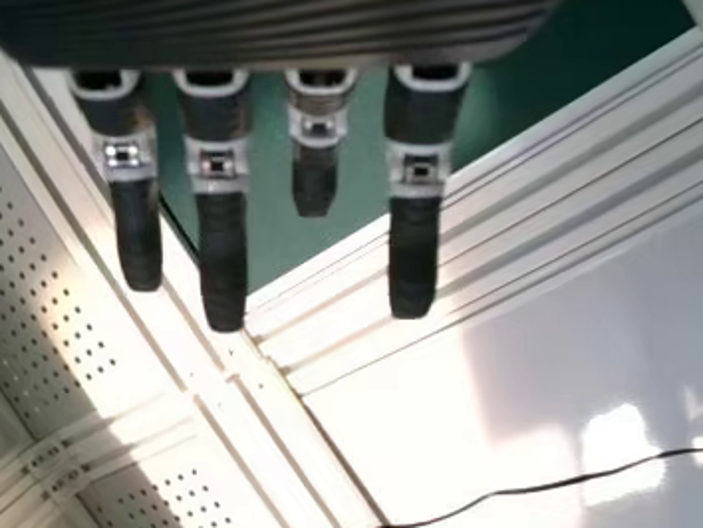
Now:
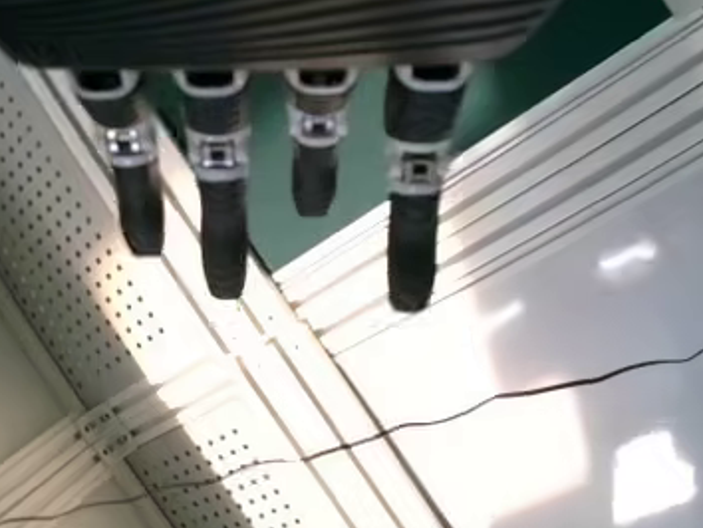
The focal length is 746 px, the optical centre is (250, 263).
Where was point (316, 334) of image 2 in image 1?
[282, 372]
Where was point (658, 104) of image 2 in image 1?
[677, 126]
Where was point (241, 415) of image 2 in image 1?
[200, 455]
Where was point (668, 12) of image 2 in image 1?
[692, 22]
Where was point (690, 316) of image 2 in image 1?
[702, 363]
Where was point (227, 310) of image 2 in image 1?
[184, 344]
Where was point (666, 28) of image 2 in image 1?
[689, 39]
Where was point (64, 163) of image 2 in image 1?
[6, 176]
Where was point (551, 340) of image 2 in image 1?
[546, 385]
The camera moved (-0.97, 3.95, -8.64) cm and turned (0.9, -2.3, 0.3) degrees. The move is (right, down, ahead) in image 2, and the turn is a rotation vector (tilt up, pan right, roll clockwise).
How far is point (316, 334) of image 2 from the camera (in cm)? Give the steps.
Match in image 1: (282, 372)
Lens distortion: small
Corrected for the turn = (282, 372) rotated by (-0.9, 2.3, -0.3) degrees = (313, 384)
Shift in y = 384 - 334 = 50 px
Pixels from centre = 384 - 263 = 121 px
Depth = (focal length × move down - pixels from centre × move ahead) / shift = (746 × 3.95 - 121 × (-8.64)) / 50 = (2946.7 - (-1045.44)) / 50 = 3992.14 / 50 = 79.8 cm
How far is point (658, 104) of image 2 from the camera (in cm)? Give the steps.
Match in image 1: (677, 126)
Lens distortion: too large to triangulate
Depth by eye ≈ 57.6 cm
